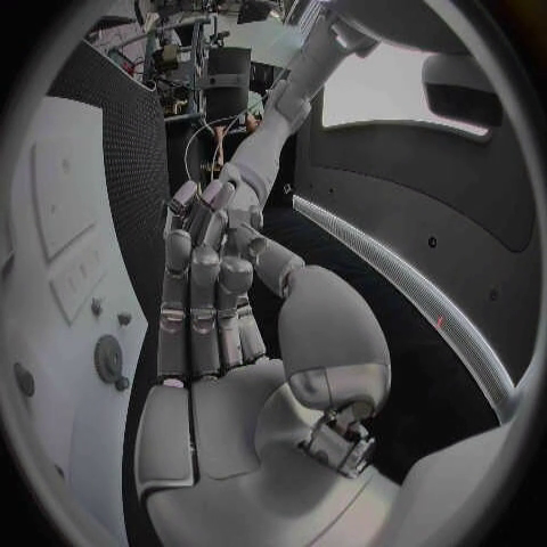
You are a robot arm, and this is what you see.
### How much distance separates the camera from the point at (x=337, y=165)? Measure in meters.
1.360m

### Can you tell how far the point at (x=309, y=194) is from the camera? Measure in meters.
1.945m

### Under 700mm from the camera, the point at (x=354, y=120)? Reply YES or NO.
NO

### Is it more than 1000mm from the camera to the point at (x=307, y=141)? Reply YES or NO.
YES

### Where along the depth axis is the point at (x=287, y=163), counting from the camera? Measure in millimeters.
1953mm

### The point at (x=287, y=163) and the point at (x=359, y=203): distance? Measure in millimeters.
1135mm

